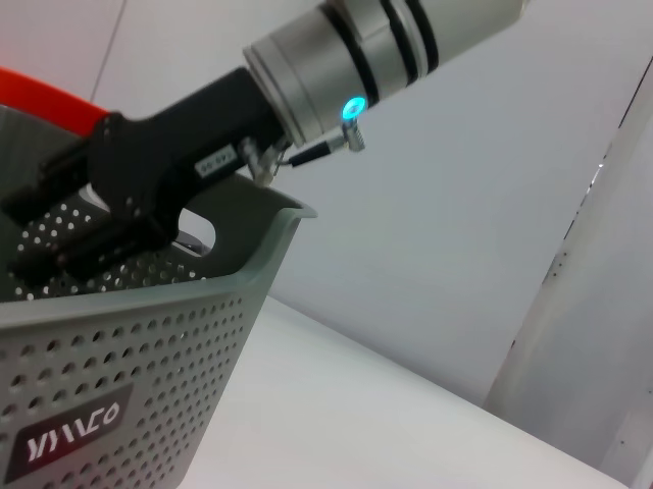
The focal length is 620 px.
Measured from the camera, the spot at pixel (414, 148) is 0.822 meters away.
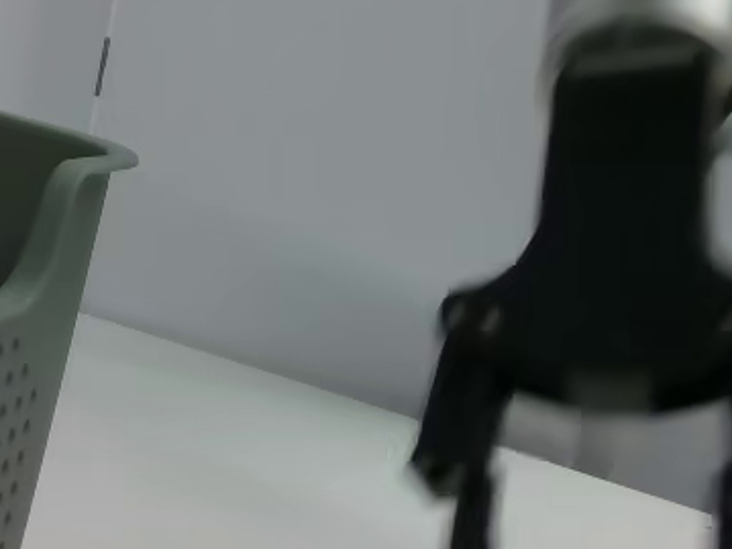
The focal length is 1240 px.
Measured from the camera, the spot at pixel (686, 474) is 0.904 meters away.
